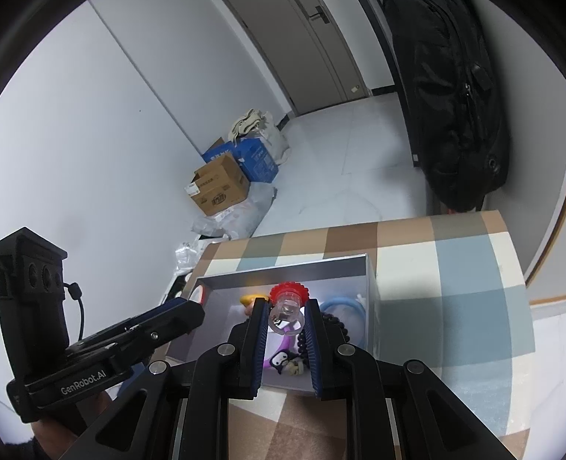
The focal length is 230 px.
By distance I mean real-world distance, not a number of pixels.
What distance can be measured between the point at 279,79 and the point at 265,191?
5.416ft

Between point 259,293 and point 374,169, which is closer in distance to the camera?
point 259,293

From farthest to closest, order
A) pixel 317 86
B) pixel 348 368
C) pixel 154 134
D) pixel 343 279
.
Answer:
1. pixel 317 86
2. pixel 154 134
3. pixel 343 279
4. pixel 348 368

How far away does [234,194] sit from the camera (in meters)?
1.127

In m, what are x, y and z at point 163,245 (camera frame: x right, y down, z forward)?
(-0.606, 0.071, 1.037)

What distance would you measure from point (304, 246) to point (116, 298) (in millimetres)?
965

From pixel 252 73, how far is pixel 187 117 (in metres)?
1.100

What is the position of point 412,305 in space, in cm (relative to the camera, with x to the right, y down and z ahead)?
(11.3, 6.4, 16.7)

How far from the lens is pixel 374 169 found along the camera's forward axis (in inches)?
41.47

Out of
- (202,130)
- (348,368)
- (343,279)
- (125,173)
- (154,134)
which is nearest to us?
(348,368)

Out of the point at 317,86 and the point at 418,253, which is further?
the point at 317,86

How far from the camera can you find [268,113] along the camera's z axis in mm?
1459

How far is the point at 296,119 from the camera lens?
7.481 feet

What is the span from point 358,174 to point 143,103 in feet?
4.019

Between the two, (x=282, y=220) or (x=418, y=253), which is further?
(x=282, y=220)

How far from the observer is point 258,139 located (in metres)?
1.335

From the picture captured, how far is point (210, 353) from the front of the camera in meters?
0.071

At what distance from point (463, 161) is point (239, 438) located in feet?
1.516

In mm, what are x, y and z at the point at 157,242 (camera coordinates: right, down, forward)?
(-625, 55, 1016)

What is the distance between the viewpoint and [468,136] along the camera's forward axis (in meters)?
0.233

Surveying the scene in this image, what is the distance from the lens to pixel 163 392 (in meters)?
0.050

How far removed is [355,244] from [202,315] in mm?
179

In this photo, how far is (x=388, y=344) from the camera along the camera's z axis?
0.154 meters
